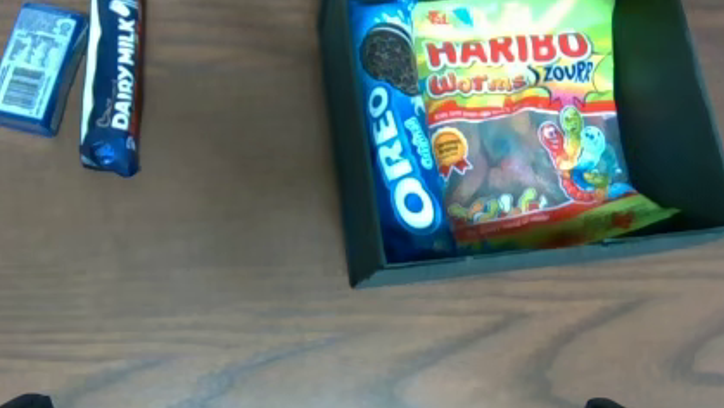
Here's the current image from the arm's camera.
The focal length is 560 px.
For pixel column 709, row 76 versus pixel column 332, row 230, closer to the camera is pixel column 332, row 230.
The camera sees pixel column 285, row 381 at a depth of 32.6cm.
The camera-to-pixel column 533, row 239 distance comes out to 34.7cm.
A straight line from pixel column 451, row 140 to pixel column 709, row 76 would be 21.1cm long.
